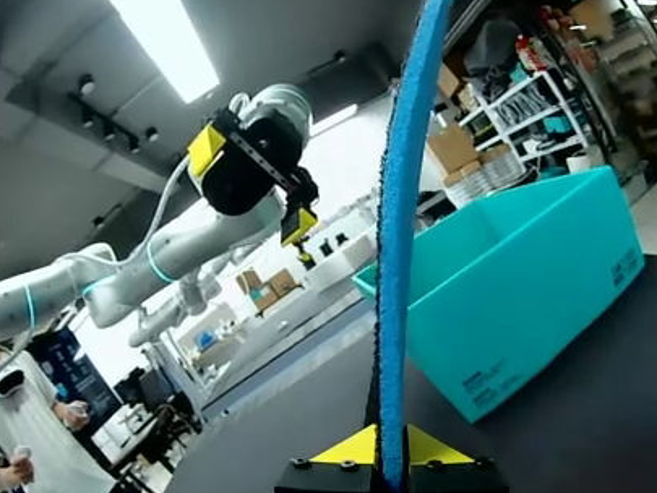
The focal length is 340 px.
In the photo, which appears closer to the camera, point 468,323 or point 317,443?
point 468,323

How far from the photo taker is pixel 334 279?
1.989 meters

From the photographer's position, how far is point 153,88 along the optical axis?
9.813 feet

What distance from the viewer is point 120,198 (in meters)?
4.495

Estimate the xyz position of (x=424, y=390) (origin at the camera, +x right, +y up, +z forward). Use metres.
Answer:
(0.118, -0.181, 0.392)

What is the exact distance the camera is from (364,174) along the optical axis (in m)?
4.772

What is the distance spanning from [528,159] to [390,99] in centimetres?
241.1

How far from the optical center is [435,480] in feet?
0.219

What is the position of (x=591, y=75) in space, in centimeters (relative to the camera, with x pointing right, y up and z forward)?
(215.0, 166.2, 207.0)

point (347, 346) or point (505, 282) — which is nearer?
point (505, 282)

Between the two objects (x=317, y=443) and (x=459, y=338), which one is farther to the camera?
(x=317, y=443)

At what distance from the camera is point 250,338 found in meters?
2.172

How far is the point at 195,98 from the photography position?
2.303 meters

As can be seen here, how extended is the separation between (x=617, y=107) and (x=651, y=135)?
85.01 inches

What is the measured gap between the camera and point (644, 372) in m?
0.173

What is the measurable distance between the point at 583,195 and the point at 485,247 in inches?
14.43

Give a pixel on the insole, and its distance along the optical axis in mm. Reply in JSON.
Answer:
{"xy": [398, 276], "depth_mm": 77}

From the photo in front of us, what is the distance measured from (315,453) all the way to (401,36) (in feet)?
16.539
